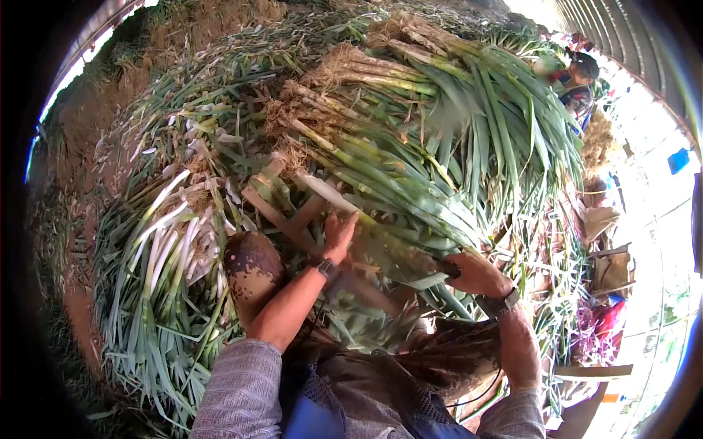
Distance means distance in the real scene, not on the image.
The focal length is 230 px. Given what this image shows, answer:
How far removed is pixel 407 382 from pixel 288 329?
0.226m

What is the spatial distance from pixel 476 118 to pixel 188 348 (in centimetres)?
110.9

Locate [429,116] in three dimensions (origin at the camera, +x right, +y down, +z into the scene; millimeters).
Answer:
(177, -304, 574)

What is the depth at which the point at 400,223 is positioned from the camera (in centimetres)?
54.5

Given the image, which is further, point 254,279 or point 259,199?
point 259,199

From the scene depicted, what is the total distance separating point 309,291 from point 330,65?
0.611m

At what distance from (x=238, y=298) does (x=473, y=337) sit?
1.625ft

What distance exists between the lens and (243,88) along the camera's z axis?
3.217 feet

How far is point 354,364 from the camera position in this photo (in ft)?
1.326

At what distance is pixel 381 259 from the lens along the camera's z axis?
55.4 cm

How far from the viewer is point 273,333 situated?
0.319 meters

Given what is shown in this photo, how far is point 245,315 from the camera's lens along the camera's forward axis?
36.3cm

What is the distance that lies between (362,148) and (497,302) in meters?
0.477

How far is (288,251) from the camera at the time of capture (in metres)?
0.813

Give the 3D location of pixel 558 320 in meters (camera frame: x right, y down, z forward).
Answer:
(1.123, 0.572, 0.861)

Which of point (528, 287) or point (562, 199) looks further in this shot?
point (562, 199)

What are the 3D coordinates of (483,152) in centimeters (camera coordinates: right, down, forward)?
(32.9, -20.1, 55.5)

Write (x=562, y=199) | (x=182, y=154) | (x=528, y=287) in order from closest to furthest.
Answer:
(x=182, y=154) → (x=528, y=287) → (x=562, y=199)

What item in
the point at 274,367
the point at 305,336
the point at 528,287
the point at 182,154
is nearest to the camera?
the point at 274,367

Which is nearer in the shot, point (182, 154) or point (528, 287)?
point (182, 154)

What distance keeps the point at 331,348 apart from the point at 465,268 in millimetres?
312

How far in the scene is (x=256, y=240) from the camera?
386 mm

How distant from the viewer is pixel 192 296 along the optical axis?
65.4 centimetres
